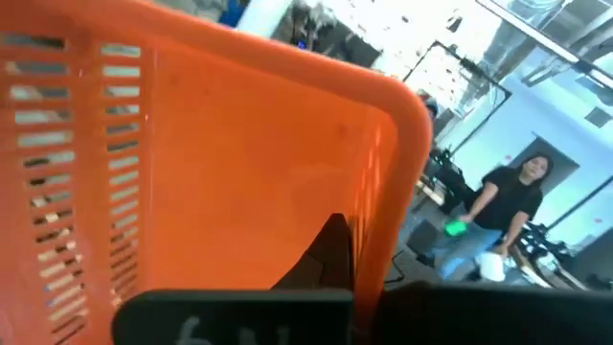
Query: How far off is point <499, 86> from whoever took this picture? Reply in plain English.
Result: 3.610 metres, roughly.
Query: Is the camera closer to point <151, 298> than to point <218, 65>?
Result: yes
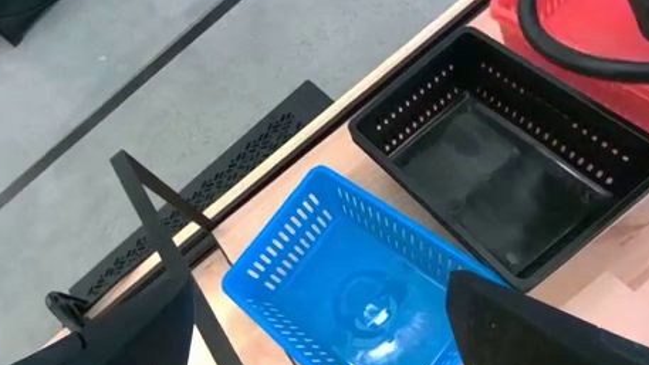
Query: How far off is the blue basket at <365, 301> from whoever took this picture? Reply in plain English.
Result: 0.344 metres, roughly.
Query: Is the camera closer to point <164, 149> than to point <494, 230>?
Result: no
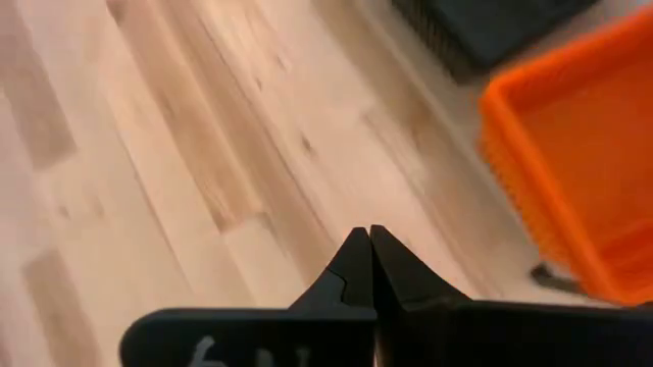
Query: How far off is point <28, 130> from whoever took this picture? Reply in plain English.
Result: 0.330 metres, roughly.
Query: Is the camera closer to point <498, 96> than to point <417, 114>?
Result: yes
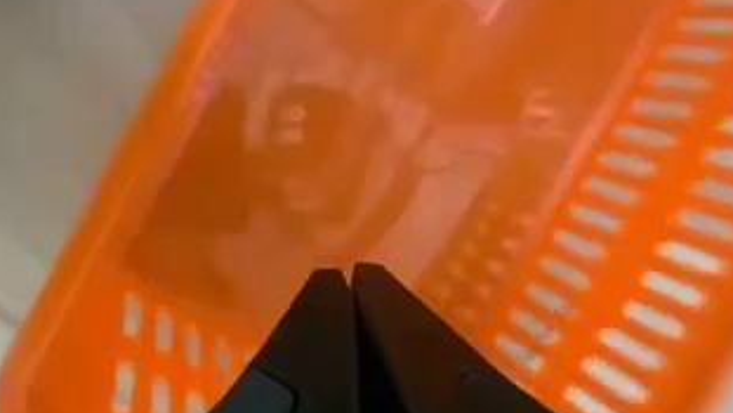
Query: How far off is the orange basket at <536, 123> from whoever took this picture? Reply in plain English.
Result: 0.230 metres, roughly.
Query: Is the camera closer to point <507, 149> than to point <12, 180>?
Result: no
